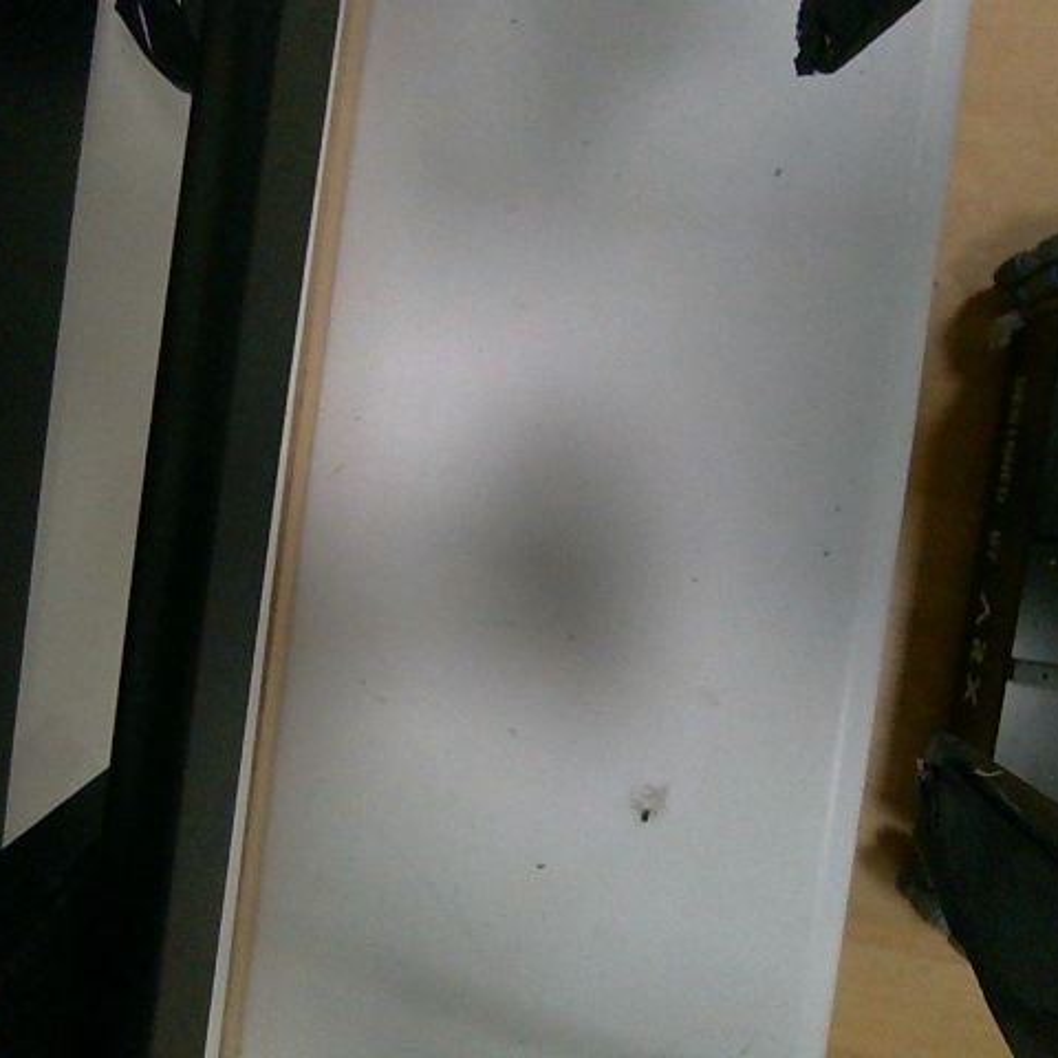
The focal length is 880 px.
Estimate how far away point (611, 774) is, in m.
0.232
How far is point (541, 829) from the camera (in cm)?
23.7
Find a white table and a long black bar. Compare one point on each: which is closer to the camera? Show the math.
White table: pixel (583, 554), depth ≈ 23.2 cm
Long black bar: pixel (234, 441), depth ≈ 7.4 cm
Depths: 7.4 < 23.2
Closer to the camera: long black bar
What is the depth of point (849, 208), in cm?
21.5
